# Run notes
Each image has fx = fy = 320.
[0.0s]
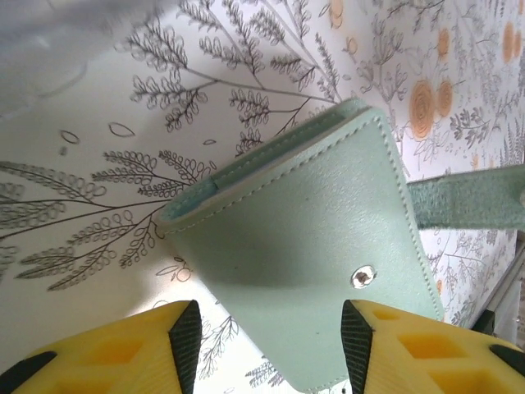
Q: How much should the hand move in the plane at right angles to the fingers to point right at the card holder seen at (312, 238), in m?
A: right: 0.013 m, then up: 0.017 m
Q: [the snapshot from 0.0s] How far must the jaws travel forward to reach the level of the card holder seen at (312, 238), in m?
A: approximately 0.014 m
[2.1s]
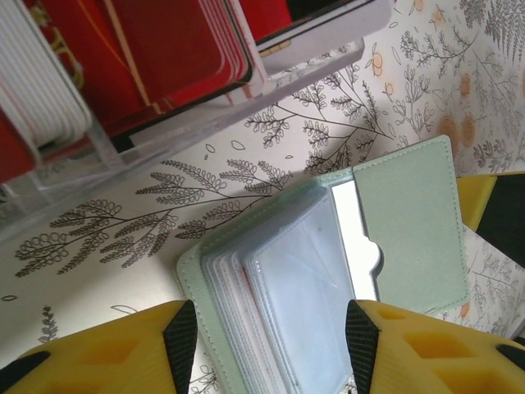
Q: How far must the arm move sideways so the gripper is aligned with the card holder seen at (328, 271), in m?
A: right: 0.027 m
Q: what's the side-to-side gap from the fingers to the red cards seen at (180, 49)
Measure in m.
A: left: 0.018 m
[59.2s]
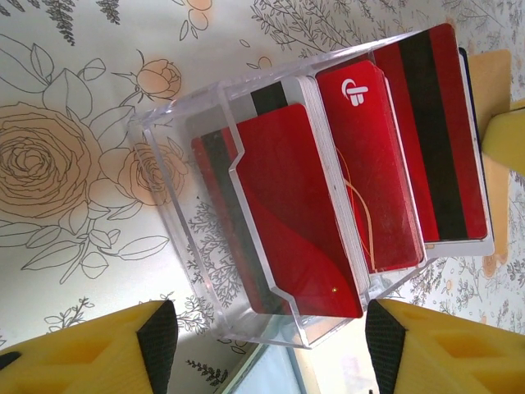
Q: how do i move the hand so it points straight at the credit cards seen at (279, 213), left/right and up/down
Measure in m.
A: right: 0.003 m, then up: 0.012 m
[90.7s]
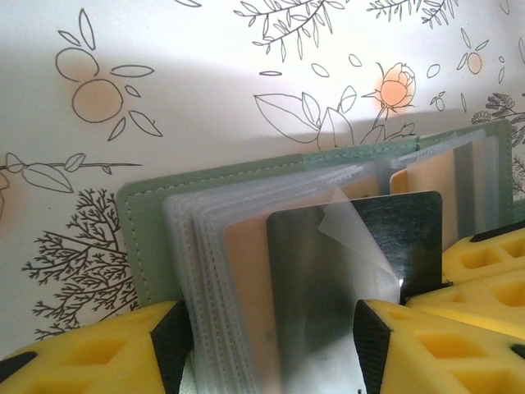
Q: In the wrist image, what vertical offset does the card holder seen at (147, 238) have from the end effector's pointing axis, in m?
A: up: 0.021 m
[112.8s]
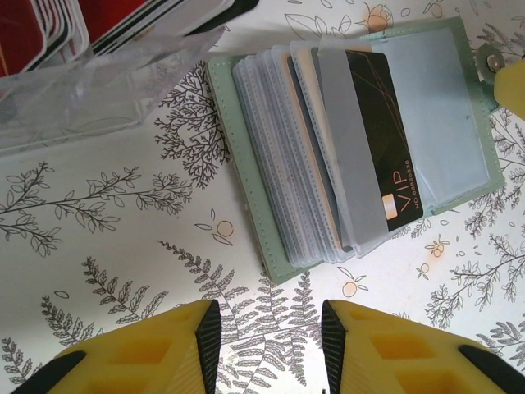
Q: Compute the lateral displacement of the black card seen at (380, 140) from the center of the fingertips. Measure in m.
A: right: 0.052 m
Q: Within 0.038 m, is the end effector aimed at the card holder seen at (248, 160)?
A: yes
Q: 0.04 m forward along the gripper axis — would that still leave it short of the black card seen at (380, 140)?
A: yes
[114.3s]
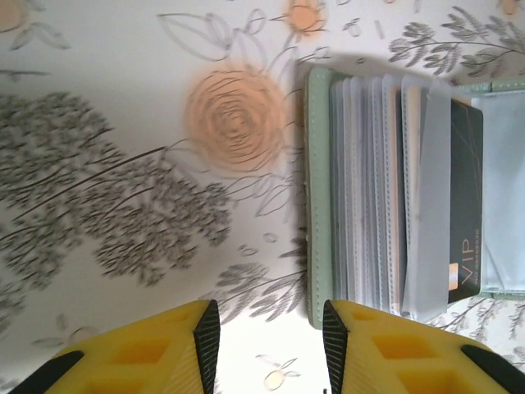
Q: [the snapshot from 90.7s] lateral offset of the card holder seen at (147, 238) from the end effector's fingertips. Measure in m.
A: left: 0.036 m
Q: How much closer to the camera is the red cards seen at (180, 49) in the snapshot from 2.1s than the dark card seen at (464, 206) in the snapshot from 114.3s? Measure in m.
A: 0.078 m
